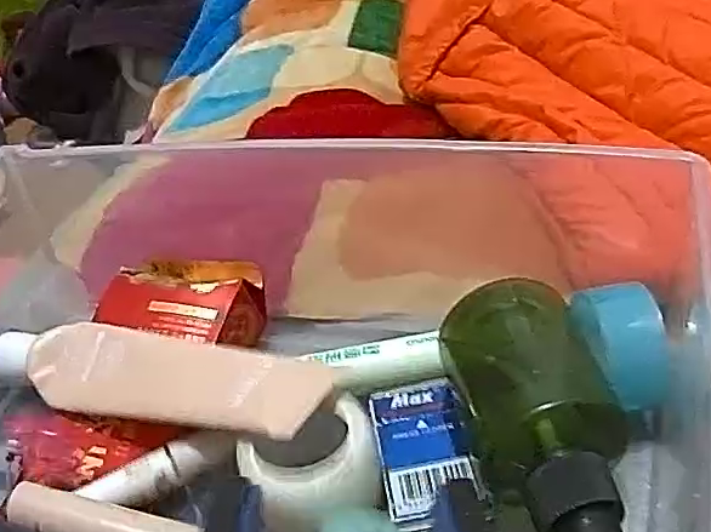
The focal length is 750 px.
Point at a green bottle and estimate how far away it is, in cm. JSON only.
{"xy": [545, 415], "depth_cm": 17.5}
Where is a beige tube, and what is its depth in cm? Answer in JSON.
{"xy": [107, 371], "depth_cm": 23.3}
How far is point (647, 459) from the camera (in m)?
0.203
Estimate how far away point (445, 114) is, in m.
0.493
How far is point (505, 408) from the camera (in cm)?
18.4
